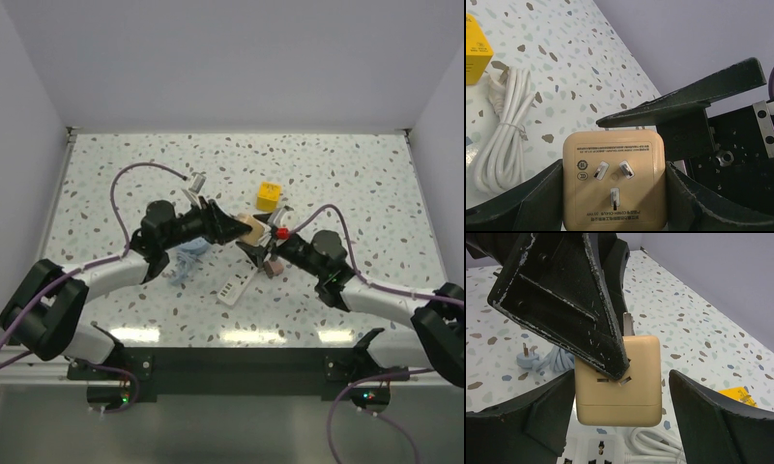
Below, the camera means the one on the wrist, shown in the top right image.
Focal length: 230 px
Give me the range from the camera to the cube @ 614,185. 11.9 centimetres
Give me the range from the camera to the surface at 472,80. 29.7 centimetres
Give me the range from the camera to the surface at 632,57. 68.3 centimetres
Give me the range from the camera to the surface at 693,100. 16.8 centimetres
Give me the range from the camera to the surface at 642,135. 12.7 centimetres
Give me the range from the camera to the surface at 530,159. 31.5 centimetres
